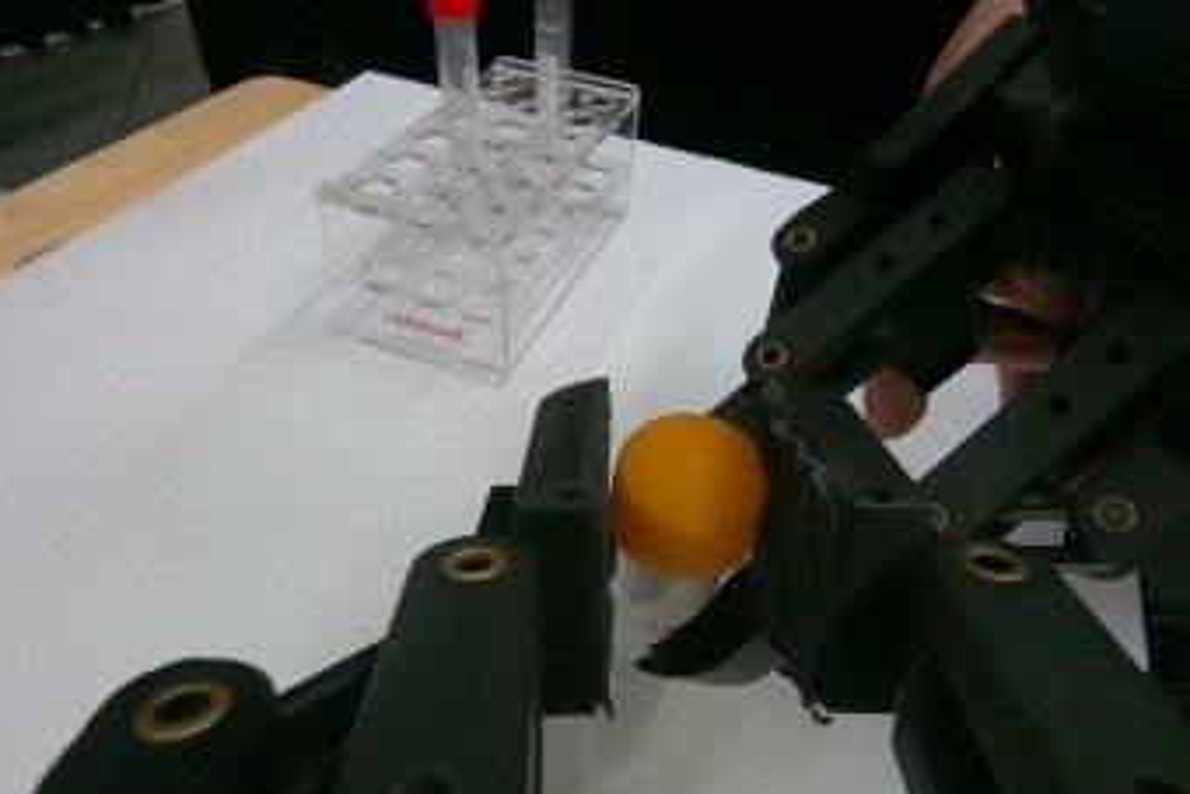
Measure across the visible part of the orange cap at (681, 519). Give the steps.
True size: about 1.9 cm
Opposite edges: (668, 576), (704, 419)
Apparent size = sqrt((704 - 668)^2 + (576 - 419)^2) = 161 px
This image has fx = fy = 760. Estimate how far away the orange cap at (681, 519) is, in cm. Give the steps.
Depth = focal length * true size / apparent size = 760 * 1.9 / 161 = 9.0 cm
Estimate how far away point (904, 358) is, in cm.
14.1
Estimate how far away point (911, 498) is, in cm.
7.3
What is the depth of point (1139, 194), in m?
0.106
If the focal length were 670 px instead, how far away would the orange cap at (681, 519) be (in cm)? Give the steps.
Depth = focal length * true size / apparent size = 670 * 1.9 / 161 = 7.9 cm
